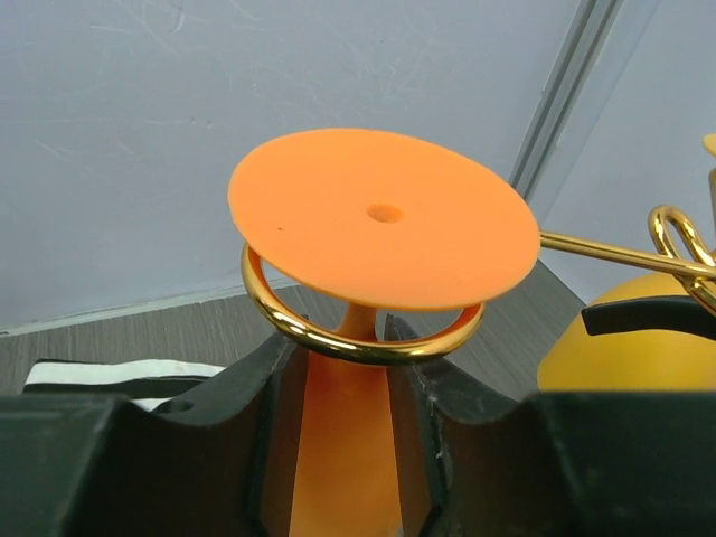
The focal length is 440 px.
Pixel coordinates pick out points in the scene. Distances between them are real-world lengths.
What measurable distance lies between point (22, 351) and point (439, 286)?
441 millimetres

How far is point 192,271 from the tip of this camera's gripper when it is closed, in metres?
0.407

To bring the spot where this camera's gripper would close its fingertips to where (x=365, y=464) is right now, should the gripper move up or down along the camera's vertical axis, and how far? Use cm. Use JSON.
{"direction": "down", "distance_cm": 3.9}

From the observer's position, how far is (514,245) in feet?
0.330

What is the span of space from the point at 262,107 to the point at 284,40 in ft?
0.208

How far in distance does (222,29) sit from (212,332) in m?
0.274

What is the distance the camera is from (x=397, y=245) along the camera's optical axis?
98 millimetres

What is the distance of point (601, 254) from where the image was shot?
12.1 cm

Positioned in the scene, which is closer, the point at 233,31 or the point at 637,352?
the point at 637,352

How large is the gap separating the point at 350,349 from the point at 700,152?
498 mm

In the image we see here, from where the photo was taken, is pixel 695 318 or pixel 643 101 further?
pixel 643 101

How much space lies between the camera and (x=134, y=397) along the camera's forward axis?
14.33 inches

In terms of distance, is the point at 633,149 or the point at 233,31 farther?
the point at 633,149

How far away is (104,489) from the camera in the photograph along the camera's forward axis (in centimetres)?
3.2

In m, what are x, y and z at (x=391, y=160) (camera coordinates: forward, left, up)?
(0.125, -0.011, 0.032)

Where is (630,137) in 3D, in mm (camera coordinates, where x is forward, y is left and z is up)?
(484, -310, 152)

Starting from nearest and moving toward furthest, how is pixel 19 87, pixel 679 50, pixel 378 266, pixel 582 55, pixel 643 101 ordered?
pixel 378 266 → pixel 19 87 → pixel 679 50 → pixel 643 101 → pixel 582 55

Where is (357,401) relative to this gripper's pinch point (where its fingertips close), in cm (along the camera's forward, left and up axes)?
(-2.6, -0.4, -1.8)

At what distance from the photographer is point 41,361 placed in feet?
1.217

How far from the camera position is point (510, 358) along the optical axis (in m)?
0.464

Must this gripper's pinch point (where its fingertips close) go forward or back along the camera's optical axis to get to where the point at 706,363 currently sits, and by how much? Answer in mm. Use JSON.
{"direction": "forward", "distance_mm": 69}

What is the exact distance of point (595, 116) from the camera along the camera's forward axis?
51.8cm

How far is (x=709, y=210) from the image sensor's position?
1.401 ft

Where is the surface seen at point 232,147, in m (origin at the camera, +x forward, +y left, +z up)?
(0.435, 0.119, 0.125)

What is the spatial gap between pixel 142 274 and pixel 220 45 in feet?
0.850

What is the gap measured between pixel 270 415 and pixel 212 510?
2.3 cm

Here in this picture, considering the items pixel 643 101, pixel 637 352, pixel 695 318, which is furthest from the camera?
pixel 643 101
